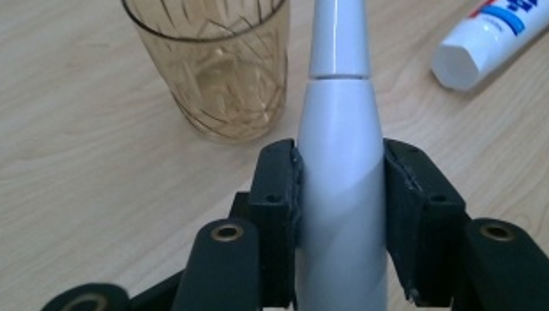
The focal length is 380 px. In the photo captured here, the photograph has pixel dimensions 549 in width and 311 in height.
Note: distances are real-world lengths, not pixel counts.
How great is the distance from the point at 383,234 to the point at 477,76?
193 mm

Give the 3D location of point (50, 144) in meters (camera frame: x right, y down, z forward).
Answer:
(-0.143, -0.007, 0.254)

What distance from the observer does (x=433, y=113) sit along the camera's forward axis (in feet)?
0.832

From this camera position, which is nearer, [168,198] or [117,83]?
[168,198]

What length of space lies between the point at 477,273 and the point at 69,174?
0.800 ft

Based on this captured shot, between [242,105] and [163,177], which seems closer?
[242,105]

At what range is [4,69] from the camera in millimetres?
280

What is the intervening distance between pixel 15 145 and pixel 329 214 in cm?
24.7

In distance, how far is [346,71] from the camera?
84 millimetres

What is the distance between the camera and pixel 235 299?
0.176 feet

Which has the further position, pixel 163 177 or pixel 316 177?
pixel 163 177

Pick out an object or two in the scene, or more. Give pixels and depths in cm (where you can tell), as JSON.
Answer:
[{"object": "amber glass tumbler", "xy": [212, 36]}, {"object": "white toothpaste tube", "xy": [502, 22], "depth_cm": 23.9}, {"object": "electric toothbrush", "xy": [339, 142], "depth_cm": 8.4}]

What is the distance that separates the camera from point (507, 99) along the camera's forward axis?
256 millimetres

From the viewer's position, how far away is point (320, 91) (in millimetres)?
86

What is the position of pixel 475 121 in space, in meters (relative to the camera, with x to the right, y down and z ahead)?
(0.136, -0.023, 0.250)

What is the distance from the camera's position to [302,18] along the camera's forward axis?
0.292m

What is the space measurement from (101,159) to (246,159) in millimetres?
91

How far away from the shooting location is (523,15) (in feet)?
0.813
